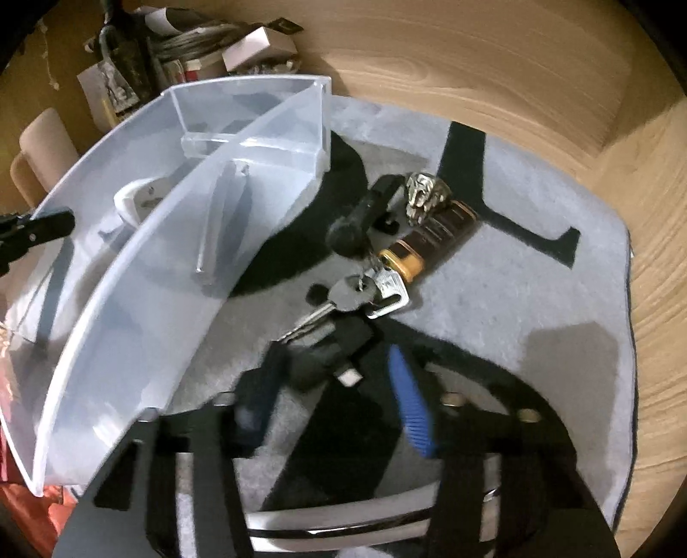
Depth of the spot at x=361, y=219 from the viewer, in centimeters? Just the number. 14.6
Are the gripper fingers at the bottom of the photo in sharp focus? No, they look blurry.
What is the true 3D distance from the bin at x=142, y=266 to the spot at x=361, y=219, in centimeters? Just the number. 11.3
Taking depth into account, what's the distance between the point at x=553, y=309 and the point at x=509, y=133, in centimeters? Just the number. 25.6
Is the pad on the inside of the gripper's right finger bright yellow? No, it's blue.
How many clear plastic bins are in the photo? There is one clear plastic bin.
